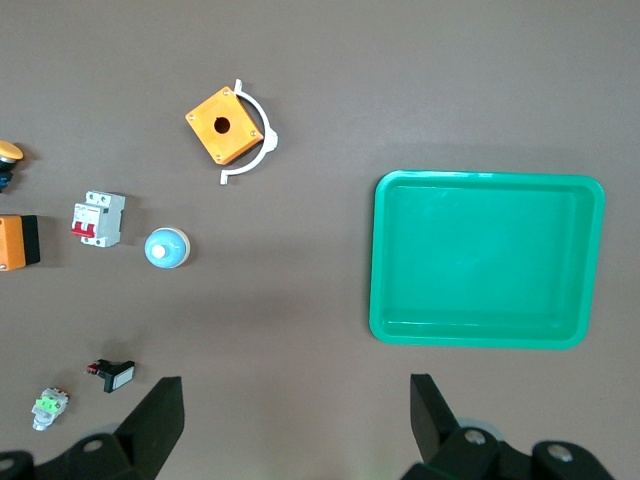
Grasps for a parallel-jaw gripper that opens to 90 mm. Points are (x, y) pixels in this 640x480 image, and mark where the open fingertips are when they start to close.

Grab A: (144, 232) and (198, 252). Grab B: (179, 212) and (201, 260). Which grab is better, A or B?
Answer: A

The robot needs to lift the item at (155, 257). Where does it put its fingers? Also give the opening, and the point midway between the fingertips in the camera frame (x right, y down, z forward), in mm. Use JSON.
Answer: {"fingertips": [[159, 222], [181, 270]], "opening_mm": 81, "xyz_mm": [-234, 8, 597]}

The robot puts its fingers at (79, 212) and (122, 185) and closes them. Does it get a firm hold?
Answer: No

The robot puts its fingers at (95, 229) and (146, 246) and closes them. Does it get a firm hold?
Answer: No

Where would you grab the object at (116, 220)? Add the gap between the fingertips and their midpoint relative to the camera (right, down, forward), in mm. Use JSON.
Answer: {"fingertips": [[69, 213], [123, 219]], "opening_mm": 82, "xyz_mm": [-330, -36, 562]}

